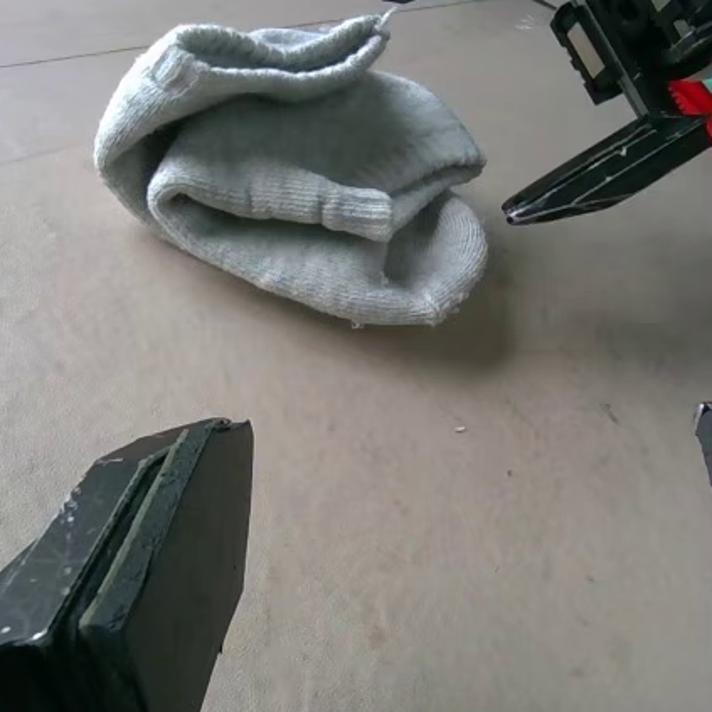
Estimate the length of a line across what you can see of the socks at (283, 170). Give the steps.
True span ≈ 12.3 cm
Endpoints: (102, 178), (484, 163)
Span in the image = √((484 − 102)² + (178 − 163)²) = 382 px
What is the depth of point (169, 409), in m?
0.17
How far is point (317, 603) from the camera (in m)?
0.15
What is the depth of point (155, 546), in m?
0.06
